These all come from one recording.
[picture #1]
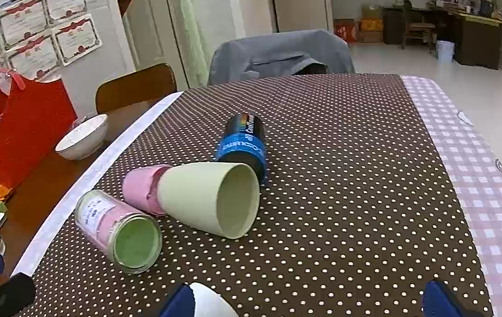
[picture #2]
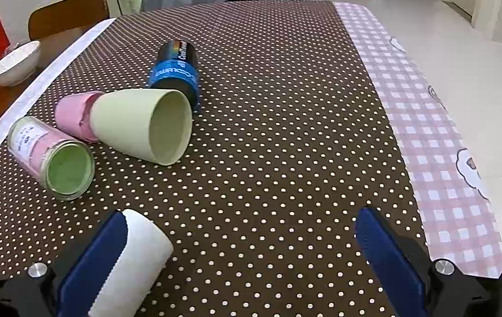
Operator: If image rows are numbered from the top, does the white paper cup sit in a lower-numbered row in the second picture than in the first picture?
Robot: yes
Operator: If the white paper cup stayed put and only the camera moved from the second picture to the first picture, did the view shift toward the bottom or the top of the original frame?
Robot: the top
